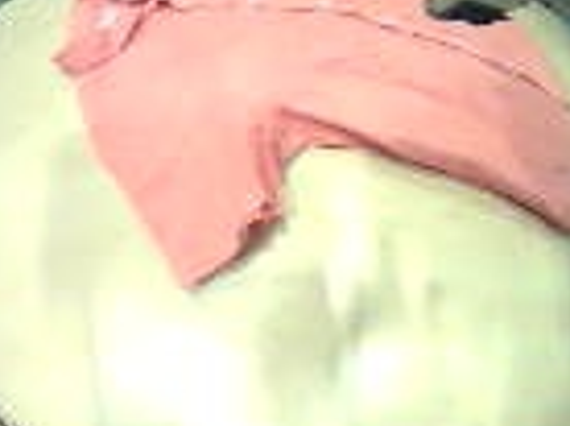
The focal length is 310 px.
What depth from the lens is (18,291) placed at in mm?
256

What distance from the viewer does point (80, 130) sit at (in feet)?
1.024

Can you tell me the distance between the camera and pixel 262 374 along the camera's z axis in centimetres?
24.3

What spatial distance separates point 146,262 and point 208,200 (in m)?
0.079

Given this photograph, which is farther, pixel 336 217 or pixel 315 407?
pixel 336 217

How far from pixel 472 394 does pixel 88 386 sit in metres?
0.382

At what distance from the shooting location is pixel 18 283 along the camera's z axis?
0.851 ft

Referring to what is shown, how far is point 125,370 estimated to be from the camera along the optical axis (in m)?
0.236

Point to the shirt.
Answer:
[336, 84]

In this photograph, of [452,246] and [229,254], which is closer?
[229,254]

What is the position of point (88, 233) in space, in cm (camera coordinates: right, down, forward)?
(-18.7, 0.5, 27.6)

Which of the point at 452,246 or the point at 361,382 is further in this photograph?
the point at 452,246

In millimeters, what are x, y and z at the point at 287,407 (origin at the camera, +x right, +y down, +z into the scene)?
(9, 163, 235)

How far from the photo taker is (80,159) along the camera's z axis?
301 mm

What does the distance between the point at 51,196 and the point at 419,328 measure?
1.256ft

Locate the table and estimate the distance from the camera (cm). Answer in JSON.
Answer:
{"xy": [398, 324], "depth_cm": 26.3}

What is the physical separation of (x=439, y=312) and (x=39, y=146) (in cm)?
44.4

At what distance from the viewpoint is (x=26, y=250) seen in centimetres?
27.1

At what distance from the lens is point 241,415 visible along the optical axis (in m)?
0.230
